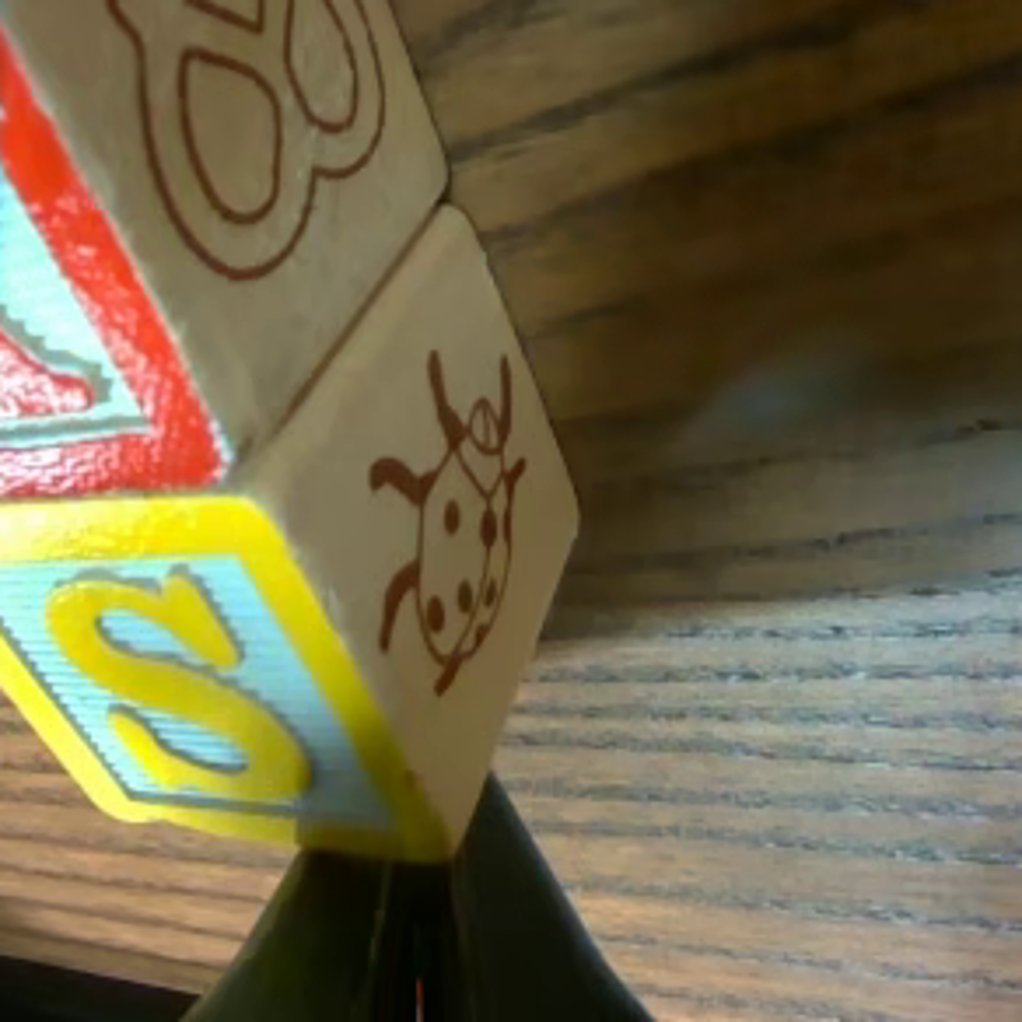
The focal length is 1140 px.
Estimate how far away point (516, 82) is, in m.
0.071
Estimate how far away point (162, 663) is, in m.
0.067
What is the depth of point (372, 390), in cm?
6.5
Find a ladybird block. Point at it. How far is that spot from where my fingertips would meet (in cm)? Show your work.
Where the fingertips would meet: pixel (411, 804), depth ≈ 9.5 cm
Ladybird block: pixel (257, 638), depth ≈ 6.3 cm
Ahead = object depth − fingertip depth = 6.3 − 9.5 = -3.2 cm
Right of the fingertips ≈ -0.8 cm
Down from the fingertips ≈ -2.1 cm
Total distance = √(ahead² + right² + down²) = √((-3.2)² + (-0.8)² + (-2.1)²) = 3.9 cm
